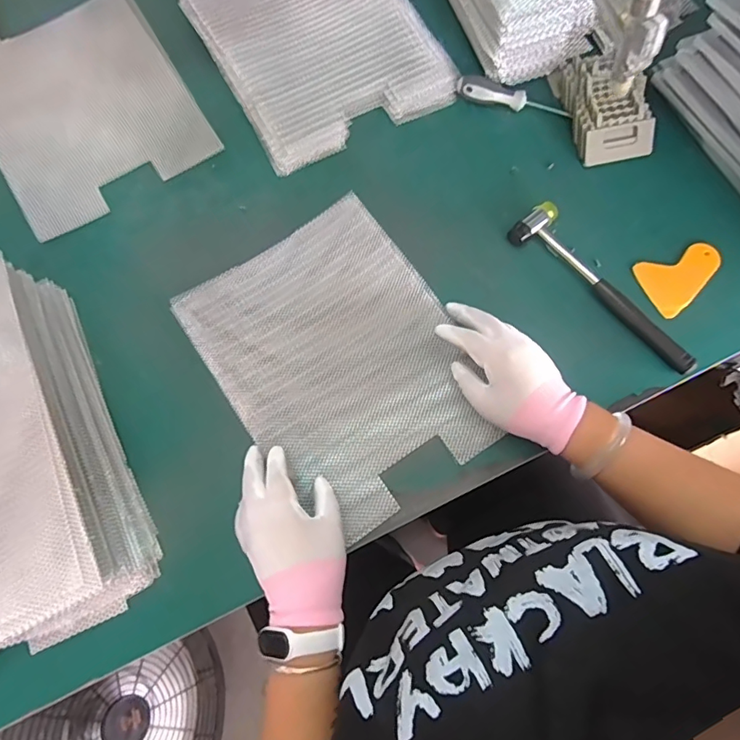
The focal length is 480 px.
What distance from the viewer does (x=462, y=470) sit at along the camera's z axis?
497mm

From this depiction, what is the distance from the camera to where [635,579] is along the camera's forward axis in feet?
0.908

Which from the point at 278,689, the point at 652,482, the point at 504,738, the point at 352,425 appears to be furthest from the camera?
the point at 352,425

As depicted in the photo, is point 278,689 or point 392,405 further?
point 392,405

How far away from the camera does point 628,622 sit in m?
0.262

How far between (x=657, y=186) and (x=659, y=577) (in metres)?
0.501

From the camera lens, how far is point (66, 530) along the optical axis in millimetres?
398

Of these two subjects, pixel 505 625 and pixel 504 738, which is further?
pixel 505 625

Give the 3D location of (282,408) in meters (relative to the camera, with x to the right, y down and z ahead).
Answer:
(-0.092, 0.040, 0.508)

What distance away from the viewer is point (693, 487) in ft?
1.379

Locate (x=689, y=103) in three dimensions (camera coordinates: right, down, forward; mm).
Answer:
(374, -312, 566)

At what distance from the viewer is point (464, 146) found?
61.3 cm

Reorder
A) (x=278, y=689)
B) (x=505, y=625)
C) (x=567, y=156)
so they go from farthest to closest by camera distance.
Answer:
(x=567, y=156) → (x=278, y=689) → (x=505, y=625)

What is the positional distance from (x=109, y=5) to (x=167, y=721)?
1.158 m

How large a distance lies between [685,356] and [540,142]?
306 mm

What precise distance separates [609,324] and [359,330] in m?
0.282

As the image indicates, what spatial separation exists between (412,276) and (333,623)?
1.165 feet

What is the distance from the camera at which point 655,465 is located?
435 millimetres

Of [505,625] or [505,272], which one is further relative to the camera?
[505,272]

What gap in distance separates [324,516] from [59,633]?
0.248 metres

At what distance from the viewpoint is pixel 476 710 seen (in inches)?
9.85

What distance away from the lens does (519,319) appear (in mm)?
608

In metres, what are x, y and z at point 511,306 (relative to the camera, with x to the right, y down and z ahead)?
(0.178, -0.080, 0.607)
